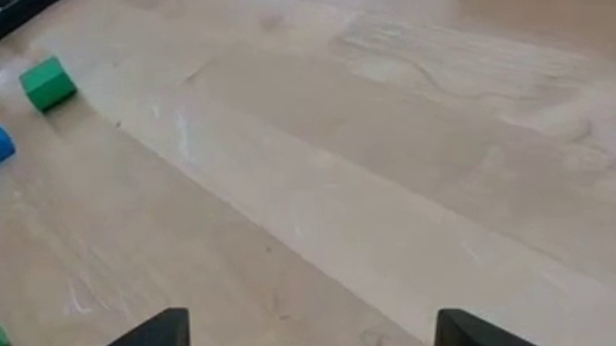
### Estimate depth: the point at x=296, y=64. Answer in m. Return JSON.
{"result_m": 0.319}

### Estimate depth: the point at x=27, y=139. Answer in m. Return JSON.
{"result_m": 0.367}

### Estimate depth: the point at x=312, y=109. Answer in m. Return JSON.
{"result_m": 0.282}

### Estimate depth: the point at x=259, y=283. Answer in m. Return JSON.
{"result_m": 0.209}

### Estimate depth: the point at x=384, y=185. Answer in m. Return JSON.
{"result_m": 0.227}

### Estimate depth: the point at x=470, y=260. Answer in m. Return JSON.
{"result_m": 0.188}

